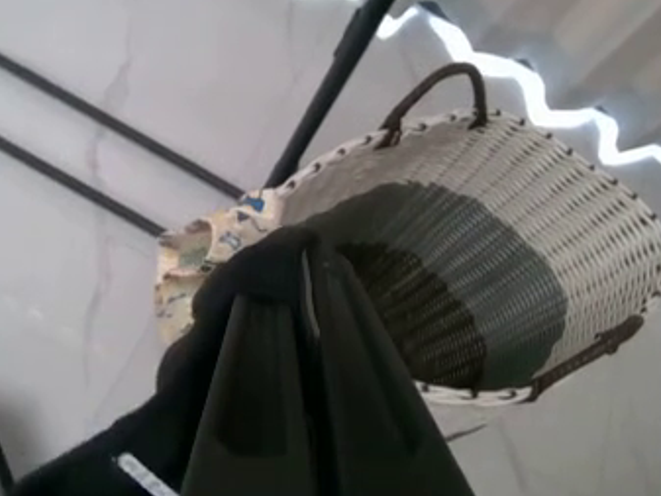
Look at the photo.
Which one's nearer, the spot at (620, 300) or the spot at (136, 83)?
Answer: spot at (620, 300)
For this image, determine the depth of the spot at (501, 430). Measure in cm. No need to be exact. Leave out the unit.
Answer: 112
What is the depth value of the spot at (193, 132)? Measure in cm. No need to be exact. Leave out the unit.
Answer: 114
The spot at (567, 297) is how far from the camera? Measure in cm. No need to be exact. Leave out the unit.
Answer: 90
Depth to the spot at (571, 471), please. Measure in cm. No need to be exact. Leave out the unit.
Answer: 115
How far would I have to move to get from the spot at (136, 83) to the spot at (193, 132) in a straight line? Measure in cm. No need to be exact. Leave out the unit.
Answer: 14
Compute the depth of the spot at (306, 79) in camera coordinates. Measure in cm. No need to be exact. Leave out the unit.
Answer: 129
Report the point-to-point distance between the spot at (571, 471) and the spot at (567, 297). Measure in cm. No need to be exact. Leave out the unit.
Answer: 42
